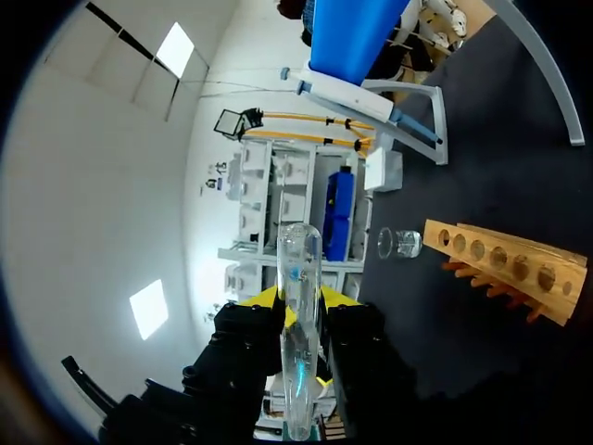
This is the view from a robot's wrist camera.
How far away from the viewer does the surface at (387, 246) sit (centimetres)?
37.4 cm.
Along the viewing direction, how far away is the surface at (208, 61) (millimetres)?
2067 mm.
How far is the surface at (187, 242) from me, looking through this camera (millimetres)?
2422 mm.
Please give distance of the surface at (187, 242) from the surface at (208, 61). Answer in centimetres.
280.5 cm.
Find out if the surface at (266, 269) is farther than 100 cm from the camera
Yes.
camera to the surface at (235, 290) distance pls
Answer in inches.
78.6 in.
